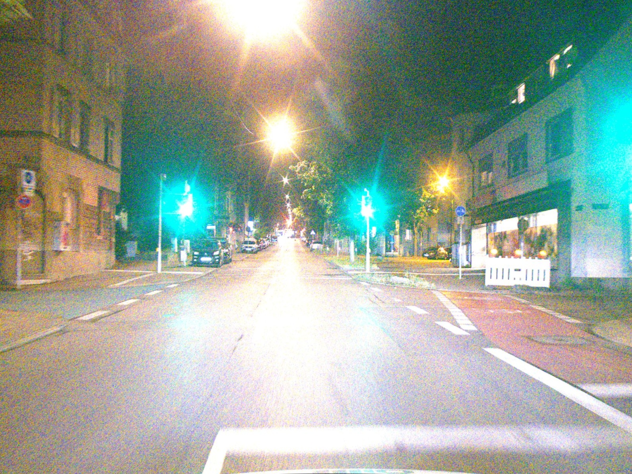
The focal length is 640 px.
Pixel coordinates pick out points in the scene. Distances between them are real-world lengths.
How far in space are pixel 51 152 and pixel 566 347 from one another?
1937 cm

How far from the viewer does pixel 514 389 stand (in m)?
6.65

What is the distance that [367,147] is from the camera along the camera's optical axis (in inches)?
1437

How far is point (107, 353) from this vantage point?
29.3ft

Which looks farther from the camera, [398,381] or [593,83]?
[593,83]

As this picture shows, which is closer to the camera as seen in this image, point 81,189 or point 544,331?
point 544,331

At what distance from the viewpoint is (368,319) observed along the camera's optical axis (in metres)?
12.5

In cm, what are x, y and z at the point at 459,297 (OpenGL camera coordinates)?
(417, -166, -1843)

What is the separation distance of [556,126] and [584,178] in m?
3.61

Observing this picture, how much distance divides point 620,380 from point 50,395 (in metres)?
6.10

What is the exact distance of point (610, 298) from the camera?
18.4m

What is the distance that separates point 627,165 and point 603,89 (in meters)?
2.72

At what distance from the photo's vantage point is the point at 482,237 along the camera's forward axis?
36.1 meters

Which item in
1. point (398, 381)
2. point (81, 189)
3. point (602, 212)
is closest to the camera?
point (398, 381)

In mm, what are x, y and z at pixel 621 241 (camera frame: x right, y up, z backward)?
(10904, -137, -22480)

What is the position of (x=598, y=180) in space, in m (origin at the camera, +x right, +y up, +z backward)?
(10.09, 1.92, -22.54)

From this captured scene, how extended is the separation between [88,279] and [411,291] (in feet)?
42.1

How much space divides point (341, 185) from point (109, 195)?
1199 cm

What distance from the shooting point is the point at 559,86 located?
23.7 m

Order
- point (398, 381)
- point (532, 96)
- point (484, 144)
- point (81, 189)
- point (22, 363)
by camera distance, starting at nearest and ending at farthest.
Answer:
1. point (398, 381)
2. point (22, 363)
3. point (81, 189)
4. point (532, 96)
5. point (484, 144)

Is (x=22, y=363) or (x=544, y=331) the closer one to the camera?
(x=22, y=363)

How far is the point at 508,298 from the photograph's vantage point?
18243 mm

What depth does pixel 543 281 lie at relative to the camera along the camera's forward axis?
2189 centimetres
